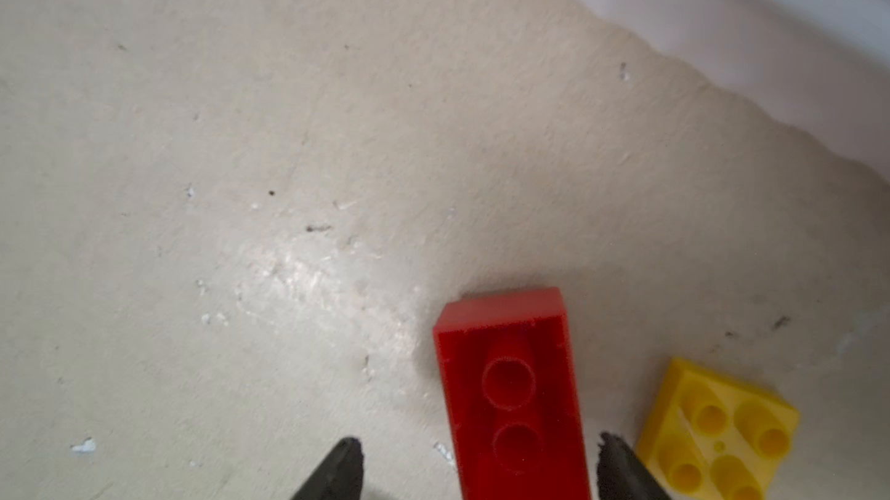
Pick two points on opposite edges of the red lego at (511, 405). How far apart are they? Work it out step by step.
Actual size ≈ 3.2 cm
Edges: (448, 414), (577, 396)
Size in the image = √((577 − 448)² + (414 − 396)²) = 130 px
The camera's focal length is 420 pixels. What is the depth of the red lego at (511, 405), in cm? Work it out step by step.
Distance = focal length × actual size / size in the image = 420 × 3.2 / 130 = 10.3 cm
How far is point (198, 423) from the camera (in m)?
0.14
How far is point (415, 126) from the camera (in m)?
0.12
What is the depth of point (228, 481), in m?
0.14
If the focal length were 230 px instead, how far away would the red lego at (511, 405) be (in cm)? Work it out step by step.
Distance = focal length × actual size / size in the image = 230 × 3.2 / 130 = 5.7 cm
